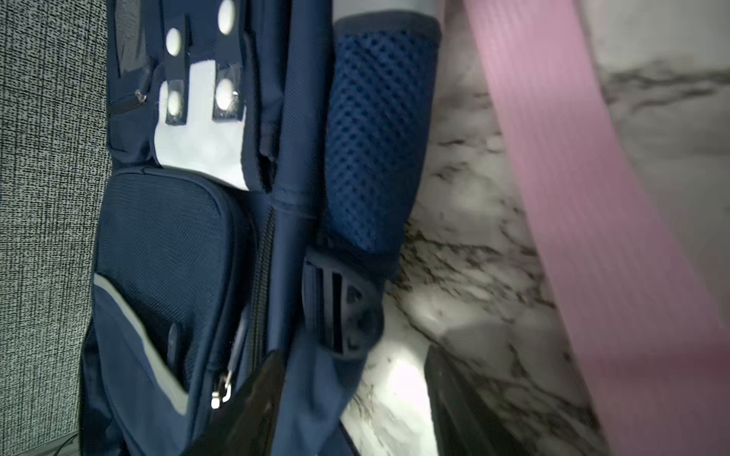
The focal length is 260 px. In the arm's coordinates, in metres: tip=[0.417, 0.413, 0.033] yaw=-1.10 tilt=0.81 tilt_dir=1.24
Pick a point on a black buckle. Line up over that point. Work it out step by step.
Black buckle: pixel (343, 311)
Where the gripper would land: (385, 354)
Gap right in the picture ≈ 0.004 m
Gap up in the picture ≈ 0.024 m
Picture right, in the arm's axes = (cos(yaw), sin(yaw)) = (cos(-1.10), sin(-1.10)) = (0.454, -0.891)
Picture up, in the arm's axes = (-sin(yaw), cos(yaw)) = (0.891, 0.454)
Move = gap right × picture right + gap up × picture up = 0.004 × (0.454, -0.891) + 0.024 × (0.891, 0.454) = (0.023, 0.007) m
New position = tip + move = (0.417, 0.413) + (0.023, 0.007) = (0.440, 0.420) m
Distance to move = √(0.023² + 0.007²) = 0.024 m
Already lined up (within 0.02 m)? 0.024 ≥ 0.02, so no
